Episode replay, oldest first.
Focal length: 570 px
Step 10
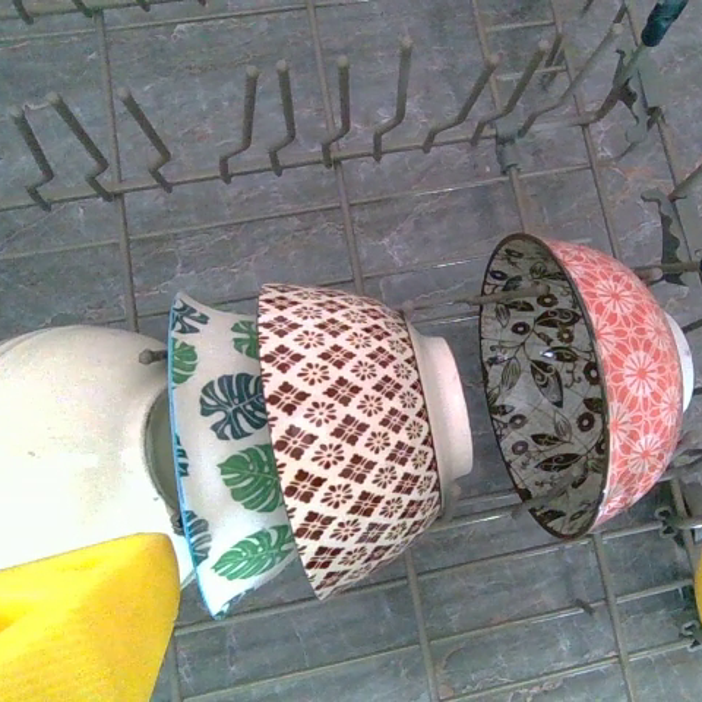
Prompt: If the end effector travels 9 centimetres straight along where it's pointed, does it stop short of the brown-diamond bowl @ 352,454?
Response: Nope

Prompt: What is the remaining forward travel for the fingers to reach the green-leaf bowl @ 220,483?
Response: 6.7 centimetres

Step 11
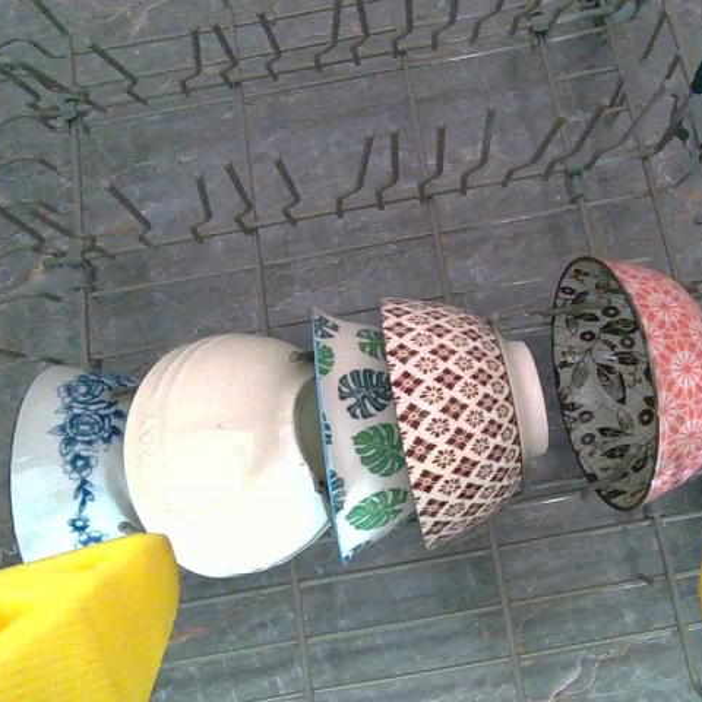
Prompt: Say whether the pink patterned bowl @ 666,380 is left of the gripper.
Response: Nope

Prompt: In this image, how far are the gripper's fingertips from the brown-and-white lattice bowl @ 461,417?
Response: 12.5 centimetres

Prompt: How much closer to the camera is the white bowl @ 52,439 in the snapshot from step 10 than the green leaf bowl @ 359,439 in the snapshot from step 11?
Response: 5.4 centimetres

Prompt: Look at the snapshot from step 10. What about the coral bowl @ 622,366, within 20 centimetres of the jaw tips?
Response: Yep

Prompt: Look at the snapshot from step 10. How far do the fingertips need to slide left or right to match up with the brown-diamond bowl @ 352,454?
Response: Left by 2.5 centimetres

